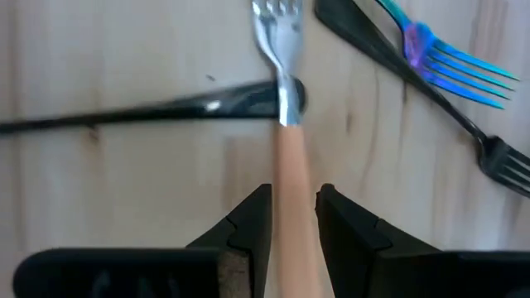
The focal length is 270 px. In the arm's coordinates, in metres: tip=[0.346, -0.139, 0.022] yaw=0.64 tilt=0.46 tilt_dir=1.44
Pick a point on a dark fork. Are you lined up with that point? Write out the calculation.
Dark fork: at (149, 109)
Spot straight below the gripper: (275, 187)
Gap right in the picture ≈ -0.056 m
Gap up in the picture ≈ 0.035 m
Picture right, in the arm's axes = (cos(yaw), sin(yaw)) = (cos(0.64), sin(0.64)) = (0.802, 0.597)
Picture up, in the arm's axes = (-sin(yaw), cos(yaw)) = (-0.597, 0.802)
Move = gap right · picture right + gap up · picture up = -0.056 · (0.802, 0.597) + 0.035 · (-0.597, 0.802) = (-0.066, -0.005) m
Target = tip + move = (0.346, -0.139) + (-0.066, -0.005) = (0.280, -0.144) m
Length of the move = √((-0.066)² + (-0.005)²) = 0.066 m
Lined up (within 0.02 m)? 0.066 ≥ 0.02, so no
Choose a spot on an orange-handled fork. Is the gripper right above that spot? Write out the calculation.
Orange-handled fork: at (286, 157)
Spot straight below the gripper: (275, 187)
Gap right in the picture ≈ 0.006 m
Gap up in the picture ≈ 0.014 m
Picture right, in the arm's axes = (cos(yaw), sin(yaw)) = (cos(0.64), sin(0.64)) = (0.802, 0.597)
Picture up, in the arm's axes = (-sin(yaw), cos(yaw)) = (-0.597, 0.802)
Move = gap right · picture right + gap up · picture up = 0.006 · (0.802, 0.597) + 0.014 · (-0.597, 0.802) = (-0.004, 0.015) m
Target = tip + move = (0.346, -0.139) + (-0.004, 0.015) = (0.342, -0.124) m
Length of the move = √((-0.004)² + 0.015²) = 0.016 m
Lined up (within 0.02 m)? 0.016 < 0.02, so yes
